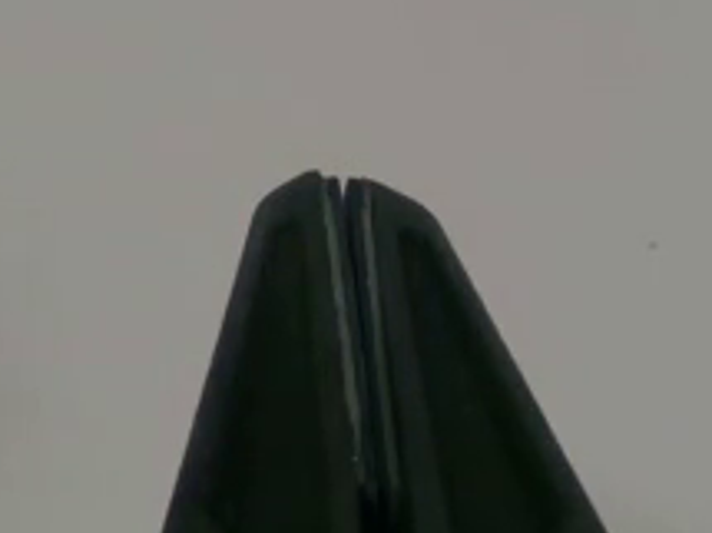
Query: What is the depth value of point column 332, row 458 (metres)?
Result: The depth is 0.080 metres.
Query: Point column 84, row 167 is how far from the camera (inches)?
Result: Estimated at 13.4 inches.
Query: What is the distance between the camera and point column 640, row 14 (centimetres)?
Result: Somewhere near 39.3 centimetres.
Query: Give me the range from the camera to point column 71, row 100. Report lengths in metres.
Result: Looks like 0.357 metres.
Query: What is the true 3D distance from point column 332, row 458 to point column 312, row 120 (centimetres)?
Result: Approximately 28.4 centimetres.
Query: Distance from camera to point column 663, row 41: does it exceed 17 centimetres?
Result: yes
